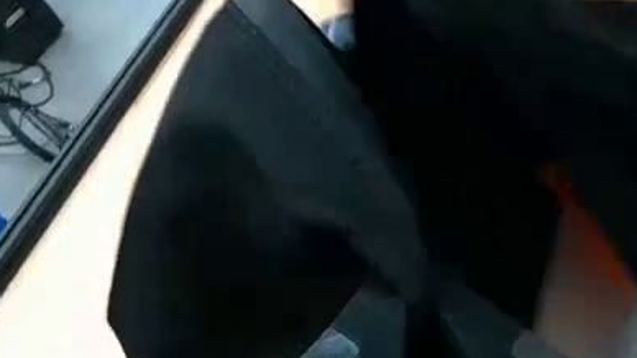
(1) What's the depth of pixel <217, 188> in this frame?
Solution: 0.12 m
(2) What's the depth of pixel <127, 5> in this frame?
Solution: 2.44 m
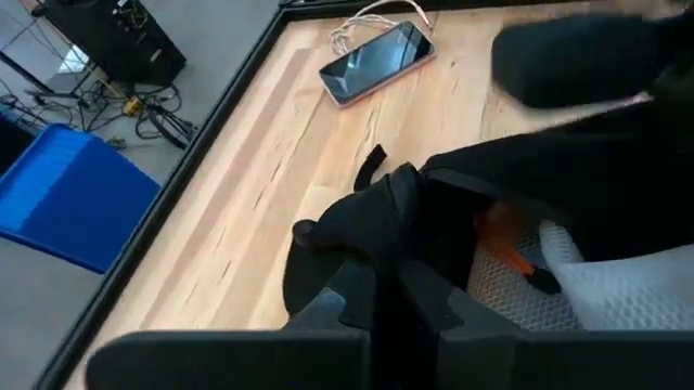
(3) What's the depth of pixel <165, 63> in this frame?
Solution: 2.26 m
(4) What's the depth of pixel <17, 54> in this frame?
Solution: 2.48 m
